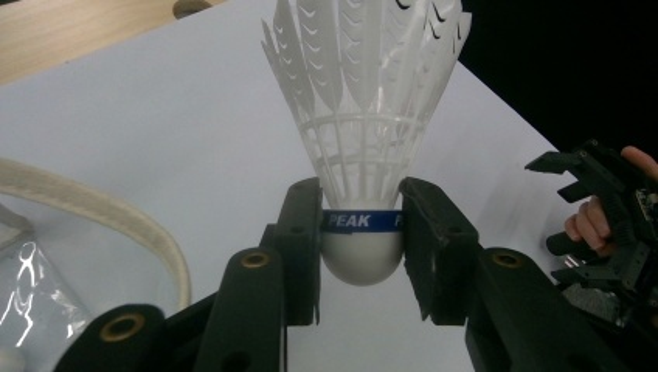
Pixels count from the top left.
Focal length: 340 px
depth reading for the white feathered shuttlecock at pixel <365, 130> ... 9.1 centimeters
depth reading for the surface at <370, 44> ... 8.4 centimeters
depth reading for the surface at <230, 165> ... 31.3 centimeters
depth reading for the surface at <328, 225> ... 9.4 centimeters
